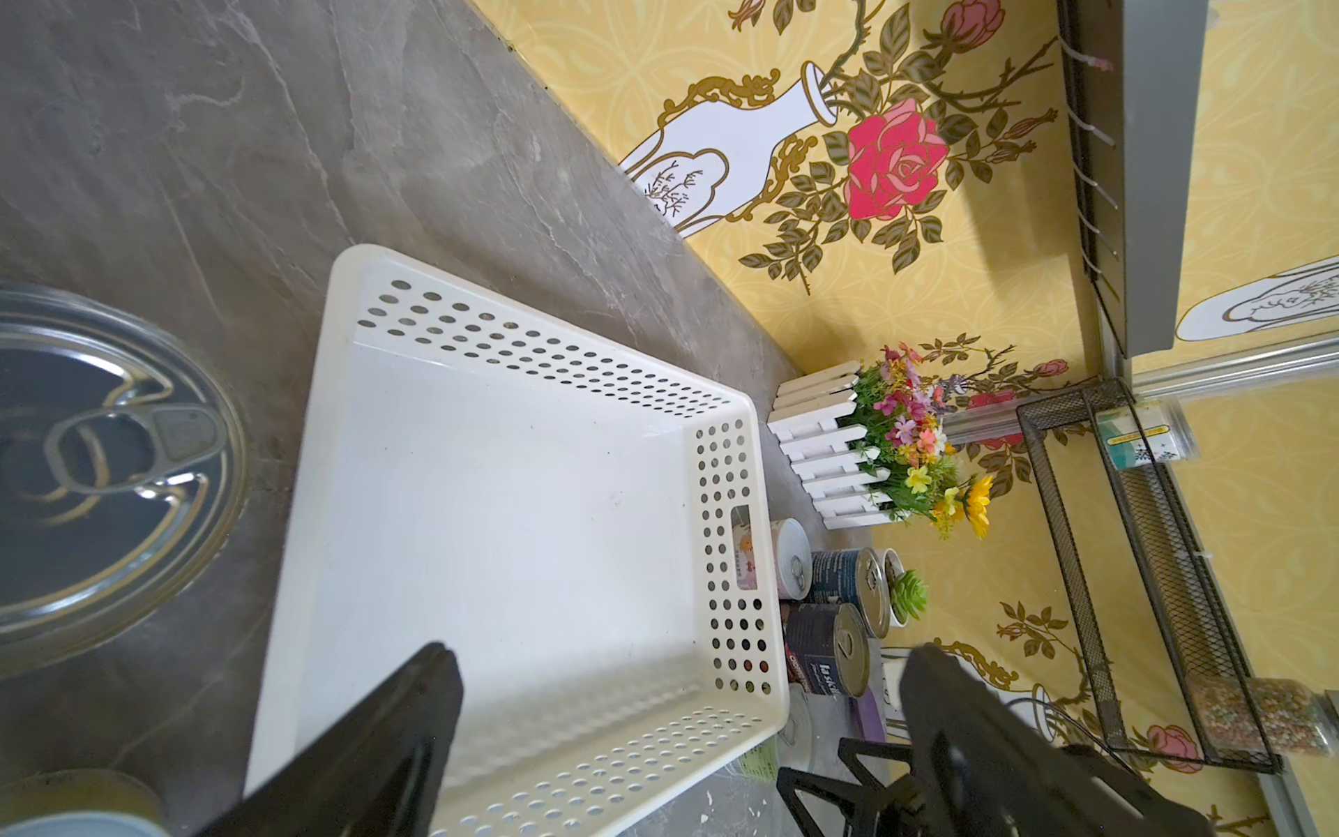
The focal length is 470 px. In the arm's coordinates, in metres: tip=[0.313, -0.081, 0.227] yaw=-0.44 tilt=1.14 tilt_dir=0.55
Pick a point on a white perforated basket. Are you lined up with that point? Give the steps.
White perforated basket: pixel (527, 472)
Going straight down, the gripper lands at: (324, 639)
Offset right in the image ≈ 0.099 m
Offset up in the image ≈ 0.097 m
Image right, in the arm's axes = (cos(yaw), sin(yaw)) = (cos(-0.44), sin(-0.44)) = (0.905, -0.426)
Image up, in the arm's axes = (-sin(yaw), cos(yaw)) = (0.426, 0.905)
Move = offset right · image right + offset up · image up = 0.099 · (0.905, -0.426) + 0.097 · (0.426, 0.905) = (0.131, 0.046) m
New position = tip + move = (0.313, -0.081) + (0.131, 0.046) = (0.444, -0.035) m
Length of the move = √(0.131² + 0.046²) = 0.139 m
Lined up (within 0.02 m)? 0.139 ≥ 0.02, so no
